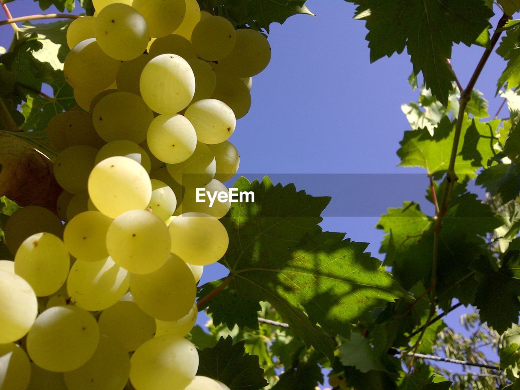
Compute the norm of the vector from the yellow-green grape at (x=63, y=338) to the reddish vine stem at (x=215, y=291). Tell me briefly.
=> It comes to 3.6 inches.
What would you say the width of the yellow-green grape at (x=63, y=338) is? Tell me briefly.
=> I'd say 0.7 inches.
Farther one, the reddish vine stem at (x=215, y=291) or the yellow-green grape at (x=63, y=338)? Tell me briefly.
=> The reddish vine stem is further.
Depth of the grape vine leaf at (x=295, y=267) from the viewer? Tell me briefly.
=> Close to 10.5 inches.
